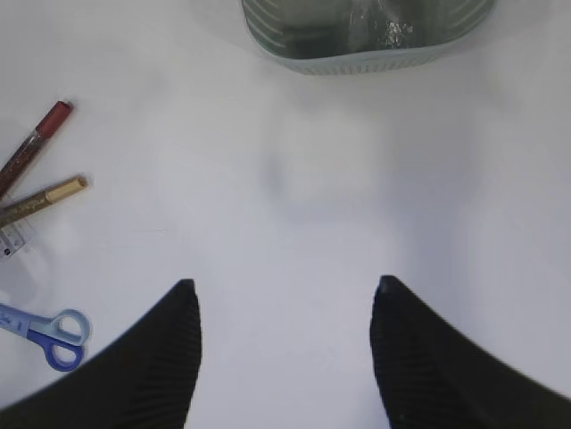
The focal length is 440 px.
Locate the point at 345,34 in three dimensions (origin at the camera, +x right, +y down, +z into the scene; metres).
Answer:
(0.044, -0.123, 0.333)

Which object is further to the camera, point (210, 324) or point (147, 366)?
point (210, 324)

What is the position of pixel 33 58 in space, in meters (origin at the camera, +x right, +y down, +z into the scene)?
(-0.225, -0.123, 0.391)

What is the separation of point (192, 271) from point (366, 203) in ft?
0.52

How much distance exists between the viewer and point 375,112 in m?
0.34

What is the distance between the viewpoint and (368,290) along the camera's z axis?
1.144ft

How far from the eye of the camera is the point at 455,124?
33.2cm

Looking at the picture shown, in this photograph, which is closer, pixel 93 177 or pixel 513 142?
pixel 513 142

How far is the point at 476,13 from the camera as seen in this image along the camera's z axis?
0.853ft

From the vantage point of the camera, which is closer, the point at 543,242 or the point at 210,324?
the point at 543,242

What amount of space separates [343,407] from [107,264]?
0.23 metres

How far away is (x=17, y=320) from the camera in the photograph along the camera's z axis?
1.315 feet

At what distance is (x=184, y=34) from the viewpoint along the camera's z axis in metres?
0.37

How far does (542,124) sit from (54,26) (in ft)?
1.33

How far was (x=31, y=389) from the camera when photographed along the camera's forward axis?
40.6 cm

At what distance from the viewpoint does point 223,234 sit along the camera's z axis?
0.37 meters

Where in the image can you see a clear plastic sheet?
(393, 30)

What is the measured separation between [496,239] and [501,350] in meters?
0.09
